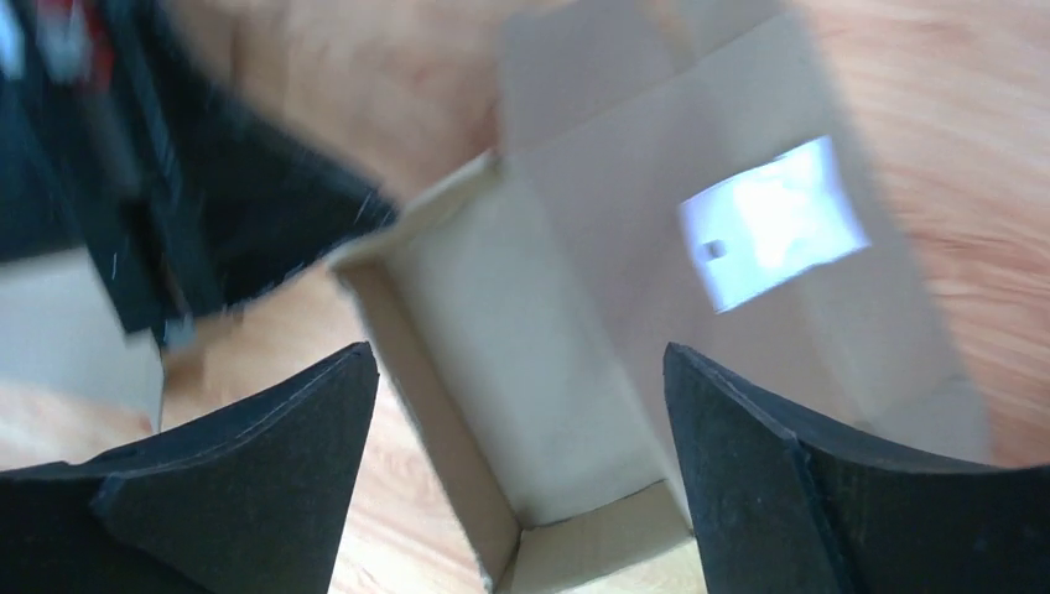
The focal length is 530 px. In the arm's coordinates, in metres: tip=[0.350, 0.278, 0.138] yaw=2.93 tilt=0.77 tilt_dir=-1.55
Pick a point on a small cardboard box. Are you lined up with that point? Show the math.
Small cardboard box: at (526, 287)
Where the gripper would land if lowered vertically: (564, 298)
Gap right in the picture: about -0.019 m
Gap up in the picture: about 0.005 m
Picture right, in the arm's axes = (cos(yaw), sin(yaw)) = (cos(2.93), sin(2.93)) = (-0.978, 0.210)
Picture up, in the arm's axes = (-sin(yaw), cos(yaw)) = (-0.210, -0.978)
Move = gap right * picture right + gap up * picture up = -0.019 * (-0.978, 0.210) + 0.005 * (-0.210, -0.978) = (0.018, -0.009) m
New position = tip + move = (0.350, 0.278) + (0.018, -0.009) = (0.368, 0.269) m
Distance to move = sqrt(0.018^2 + (-0.009)^2) = 0.02012 m
Lined up (within 0.02 m)? 0.02012 >= 0.02, so no
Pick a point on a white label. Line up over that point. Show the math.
White label: at (770, 225)
Where the gripper would land if lowered vertically: (564, 298)
Gap right in the picture: about 0.094 m
Gap up in the picture: about 0.035 m
Picture right, in the arm's axes = (cos(yaw), sin(yaw)) = (cos(2.93), sin(2.93)) = (-0.978, 0.210)
Picture up, in the arm's axes = (-sin(yaw), cos(yaw)) = (-0.210, -0.978)
Move = gap right * picture right + gap up * picture up = 0.094 * (-0.978, 0.210) + 0.035 * (-0.210, -0.978) = (-0.099, -0.014) m
New position = tip + move = (0.350, 0.278) + (-0.099, -0.014) = (0.251, 0.264) m
Distance to move = sqrt((-0.099)^2 + (-0.014)^2) = 0.100 m
Lined up already (within 0.02 m)? 0.100 >= 0.02, so no
